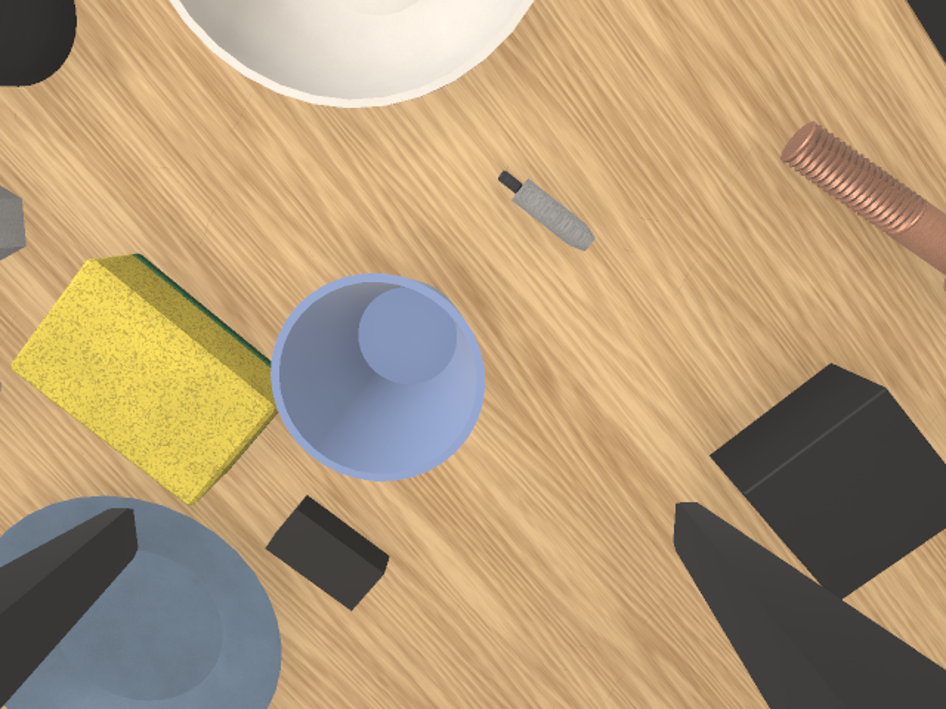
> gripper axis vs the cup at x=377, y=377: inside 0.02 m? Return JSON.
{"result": false}
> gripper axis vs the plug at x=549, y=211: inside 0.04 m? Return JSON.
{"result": false}
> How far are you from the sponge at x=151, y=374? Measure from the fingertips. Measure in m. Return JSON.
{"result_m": 0.208}
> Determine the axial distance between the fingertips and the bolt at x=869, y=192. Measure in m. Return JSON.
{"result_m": 0.166}
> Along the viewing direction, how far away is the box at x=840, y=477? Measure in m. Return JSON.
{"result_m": 0.275}
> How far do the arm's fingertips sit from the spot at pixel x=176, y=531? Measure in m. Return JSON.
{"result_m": 0.256}
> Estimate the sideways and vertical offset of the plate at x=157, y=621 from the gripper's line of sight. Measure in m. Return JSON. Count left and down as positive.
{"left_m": 0.155, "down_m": 0.160}
